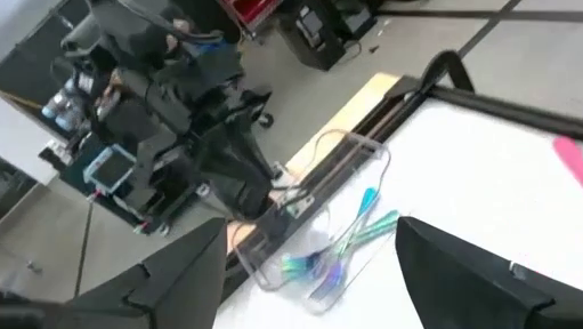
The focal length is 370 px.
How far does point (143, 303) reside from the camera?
57 millimetres

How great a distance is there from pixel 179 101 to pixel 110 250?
3.27 meters

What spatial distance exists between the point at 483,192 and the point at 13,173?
16.970ft

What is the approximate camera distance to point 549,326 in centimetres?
5.6

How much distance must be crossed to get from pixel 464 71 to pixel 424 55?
67.13 inches

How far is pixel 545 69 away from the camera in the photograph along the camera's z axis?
1662mm

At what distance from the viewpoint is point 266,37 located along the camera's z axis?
14.334 feet

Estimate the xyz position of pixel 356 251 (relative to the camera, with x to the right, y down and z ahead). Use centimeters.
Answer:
(9.7, 13.2, 55.9)

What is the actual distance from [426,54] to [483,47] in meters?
0.34

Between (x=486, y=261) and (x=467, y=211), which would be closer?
(x=486, y=261)

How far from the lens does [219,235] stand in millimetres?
92

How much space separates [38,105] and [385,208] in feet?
14.43

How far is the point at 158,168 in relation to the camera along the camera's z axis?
1.103 feet

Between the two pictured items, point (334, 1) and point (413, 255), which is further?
point (334, 1)

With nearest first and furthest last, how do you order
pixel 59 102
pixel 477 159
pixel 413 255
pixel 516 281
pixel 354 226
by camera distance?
pixel 516 281 → pixel 413 255 → pixel 477 159 → pixel 354 226 → pixel 59 102

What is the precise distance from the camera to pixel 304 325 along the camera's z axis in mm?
532

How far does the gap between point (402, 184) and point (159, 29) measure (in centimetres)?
42.5

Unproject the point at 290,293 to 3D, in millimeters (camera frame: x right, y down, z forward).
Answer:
(-3, 205, 586)

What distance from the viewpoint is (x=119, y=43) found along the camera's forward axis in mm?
324

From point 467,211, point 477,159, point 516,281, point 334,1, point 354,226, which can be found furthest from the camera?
point 334,1

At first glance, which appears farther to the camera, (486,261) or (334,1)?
(334,1)

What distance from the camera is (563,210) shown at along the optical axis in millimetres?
427

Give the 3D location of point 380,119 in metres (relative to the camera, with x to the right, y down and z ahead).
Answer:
(0.168, -0.086, 0.710)
